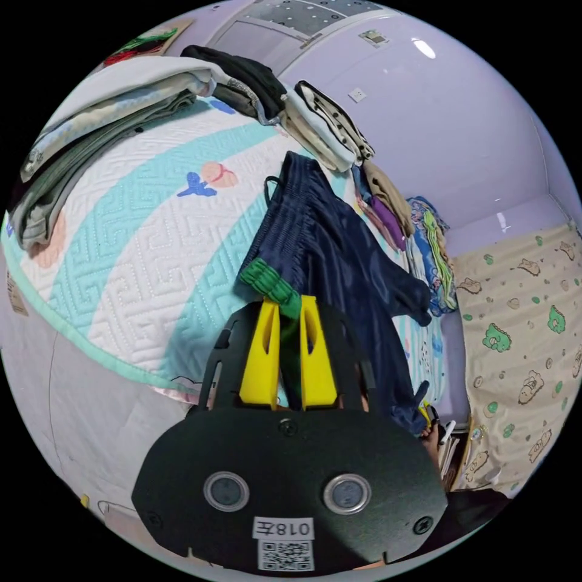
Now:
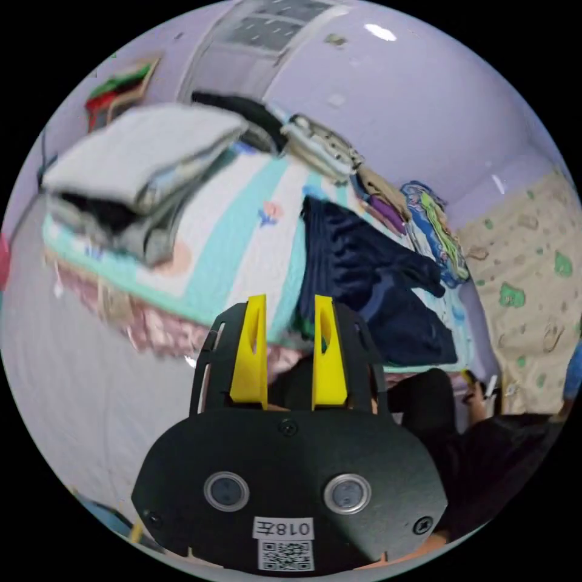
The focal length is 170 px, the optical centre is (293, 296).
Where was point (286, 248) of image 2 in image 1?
[208, 218]
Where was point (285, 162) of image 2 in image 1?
[272, 130]
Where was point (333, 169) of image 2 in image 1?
[334, 153]
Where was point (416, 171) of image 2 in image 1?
[427, 190]
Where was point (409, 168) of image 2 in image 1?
[421, 185]
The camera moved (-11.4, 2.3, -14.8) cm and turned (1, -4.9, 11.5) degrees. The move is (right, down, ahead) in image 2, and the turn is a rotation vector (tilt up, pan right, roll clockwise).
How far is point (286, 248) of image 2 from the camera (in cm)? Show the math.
Same point in image 1: (208, 218)
Lens distortion: too large to triangulate
Depth ≈ 38.7 cm
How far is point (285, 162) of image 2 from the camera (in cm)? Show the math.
Same point in image 1: (272, 130)
Lens distortion: too large to triangulate
Depth ≈ 60.4 cm
